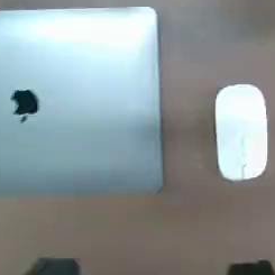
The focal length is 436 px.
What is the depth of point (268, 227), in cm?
53.6
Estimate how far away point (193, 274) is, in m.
0.545
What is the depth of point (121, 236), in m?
0.533
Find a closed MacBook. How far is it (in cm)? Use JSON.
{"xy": [20, 102], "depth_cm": 49.2}
